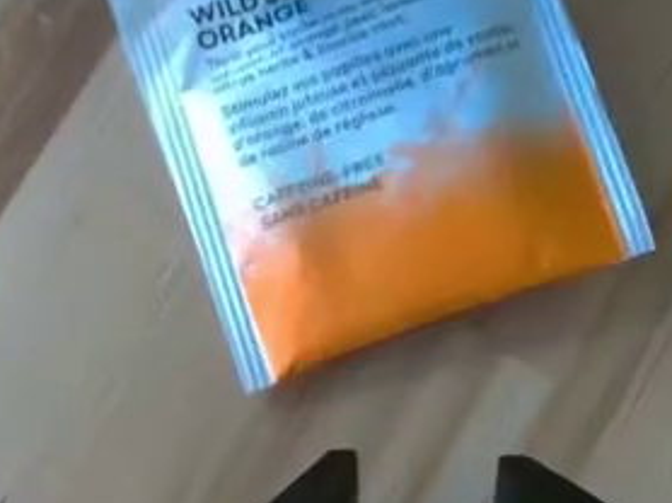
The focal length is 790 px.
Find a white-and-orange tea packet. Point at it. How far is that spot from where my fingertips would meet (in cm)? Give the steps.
Where the fingertips would meet: pixel (443, 495), depth ≈ 11.0 cm
White-and-orange tea packet: pixel (390, 146), depth ≈ 11.4 cm
Forward = object depth - fingertip depth = 11.4 - 11.0 = 0.4 cm
Right of the fingertips ≈ -0.7 cm
Down from the fingertips ≈ -5.0 cm
Total distance = sqrt(forward^2 + right^2 + down^2) = sqrt(0.4^2 + (-0.7)^2 + (-5.0)^2) = 5.1 cm
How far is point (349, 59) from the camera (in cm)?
11.5
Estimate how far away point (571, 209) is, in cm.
11.5
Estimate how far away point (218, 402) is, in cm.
12.1
